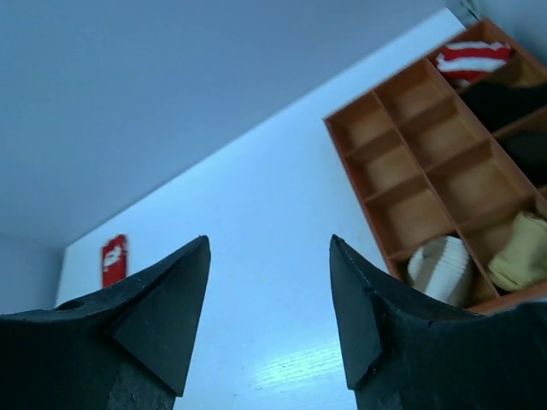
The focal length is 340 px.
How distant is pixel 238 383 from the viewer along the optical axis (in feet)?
1.62

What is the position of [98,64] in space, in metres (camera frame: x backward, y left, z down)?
(-0.539, 0.295, -0.225)

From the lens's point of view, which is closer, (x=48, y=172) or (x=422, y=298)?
(x=422, y=298)

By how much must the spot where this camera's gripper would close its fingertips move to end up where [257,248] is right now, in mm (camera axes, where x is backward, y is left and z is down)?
(-422, 33, 59)

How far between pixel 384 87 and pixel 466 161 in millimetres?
172

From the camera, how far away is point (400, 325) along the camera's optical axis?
6.3cm

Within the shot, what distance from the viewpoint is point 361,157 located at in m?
0.50

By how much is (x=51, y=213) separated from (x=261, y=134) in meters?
0.58

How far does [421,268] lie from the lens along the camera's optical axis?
1.236 ft

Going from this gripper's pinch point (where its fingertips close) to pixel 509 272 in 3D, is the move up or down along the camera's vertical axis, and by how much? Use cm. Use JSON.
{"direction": "down", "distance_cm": 5.0}

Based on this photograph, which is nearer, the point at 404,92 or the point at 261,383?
the point at 261,383

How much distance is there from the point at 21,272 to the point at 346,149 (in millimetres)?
933

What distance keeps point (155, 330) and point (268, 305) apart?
44.8cm

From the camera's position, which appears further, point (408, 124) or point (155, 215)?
point (155, 215)

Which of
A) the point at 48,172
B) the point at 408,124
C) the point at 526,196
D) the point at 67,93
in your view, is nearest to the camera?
the point at 526,196

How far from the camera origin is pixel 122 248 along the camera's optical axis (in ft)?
2.61

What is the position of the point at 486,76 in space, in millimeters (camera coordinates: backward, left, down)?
(-421, -262, -161)

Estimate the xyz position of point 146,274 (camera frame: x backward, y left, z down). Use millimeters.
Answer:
(-99, 40, 21)

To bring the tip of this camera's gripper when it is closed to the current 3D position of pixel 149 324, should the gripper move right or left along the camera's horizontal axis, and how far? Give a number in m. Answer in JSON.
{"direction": "left", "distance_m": 0.027}

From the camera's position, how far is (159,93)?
0.60 m

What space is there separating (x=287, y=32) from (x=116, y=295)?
56.8 centimetres

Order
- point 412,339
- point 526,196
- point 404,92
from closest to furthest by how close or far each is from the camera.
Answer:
point 412,339 → point 526,196 → point 404,92

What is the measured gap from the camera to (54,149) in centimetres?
66.4

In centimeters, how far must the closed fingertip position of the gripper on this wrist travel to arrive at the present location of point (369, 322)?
7.3

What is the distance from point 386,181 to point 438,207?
8.1 centimetres

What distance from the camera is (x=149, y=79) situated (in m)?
0.58

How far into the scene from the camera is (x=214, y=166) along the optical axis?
2.373ft
